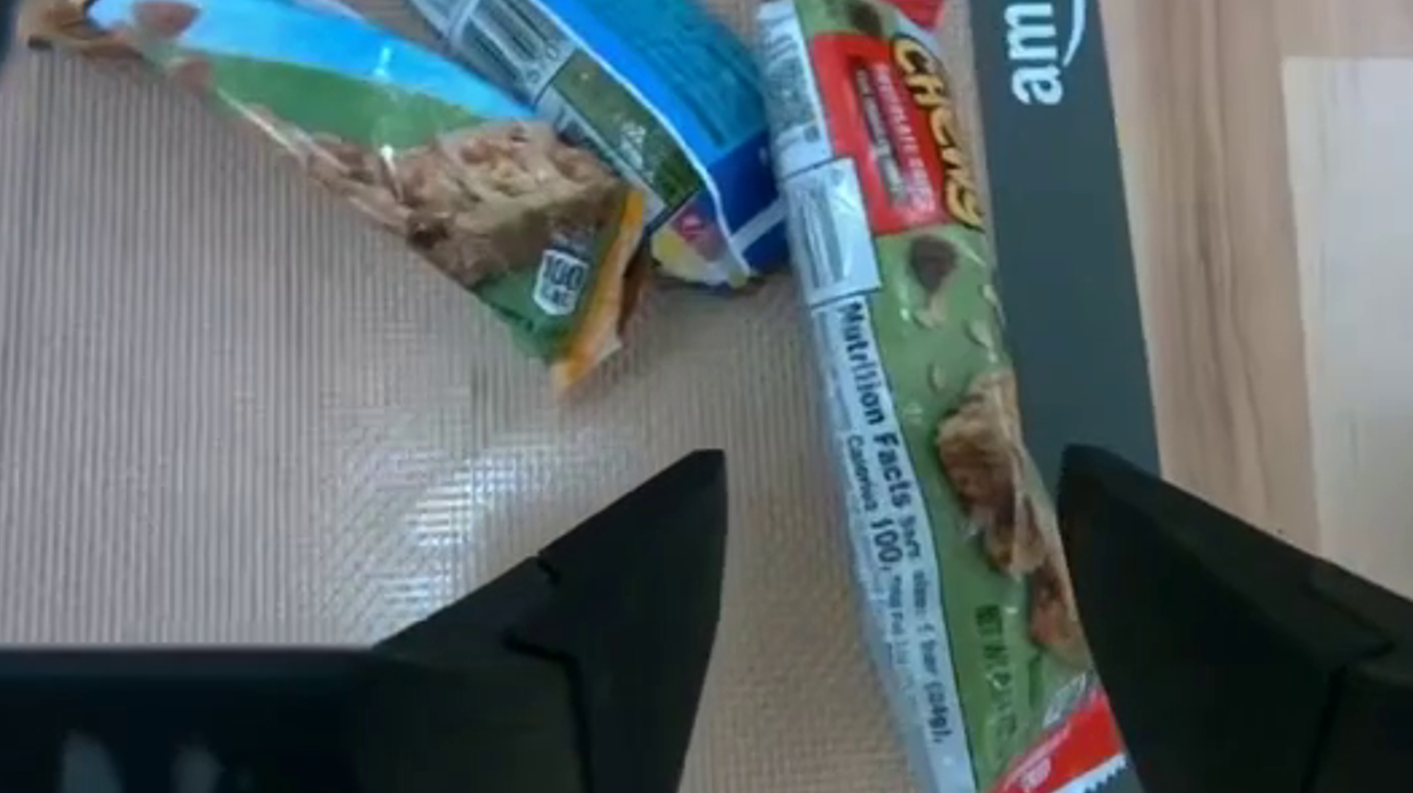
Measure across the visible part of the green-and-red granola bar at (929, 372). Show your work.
True span ≈ 2.7 cm
Endpoints: (825, 397), (1008, 354)
Span in the image = √((1008 - 825)² + (397 - 354)²) = 188 px
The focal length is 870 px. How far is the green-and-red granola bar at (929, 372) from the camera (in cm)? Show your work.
Distance from the camera = focal length × true span / span in the image = 870 × 2.7 / 188 = 12.5 cm
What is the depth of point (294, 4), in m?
0.13
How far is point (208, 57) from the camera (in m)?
0.12
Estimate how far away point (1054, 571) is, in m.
0.12
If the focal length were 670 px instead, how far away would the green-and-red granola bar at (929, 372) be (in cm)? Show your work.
Distance from the camera = focal length × true span / span in the image = 670 × 2.7 / 188 = 9.6 cm
